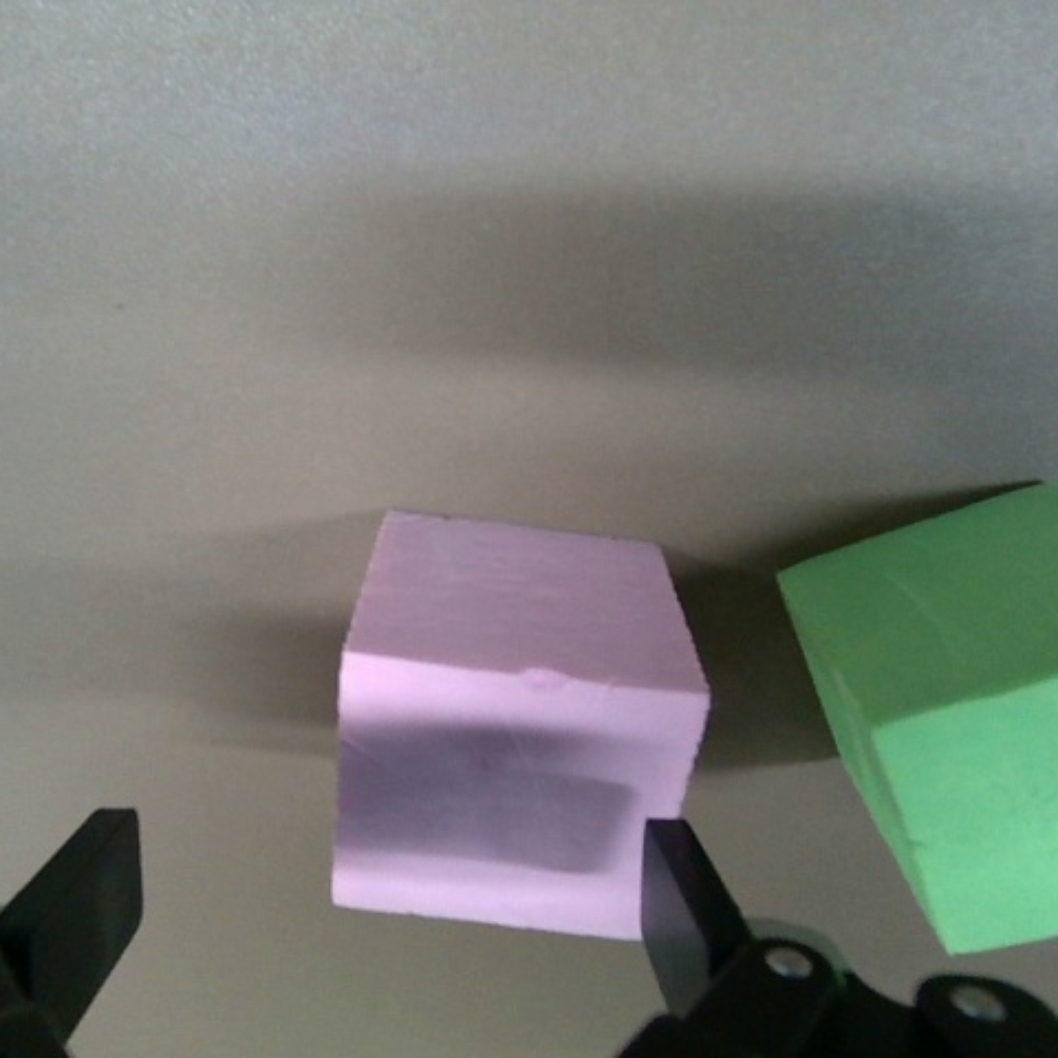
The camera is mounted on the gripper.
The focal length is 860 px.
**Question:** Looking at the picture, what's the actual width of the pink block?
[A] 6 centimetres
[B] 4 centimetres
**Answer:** A

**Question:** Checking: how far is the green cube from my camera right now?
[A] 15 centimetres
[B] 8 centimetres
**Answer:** A

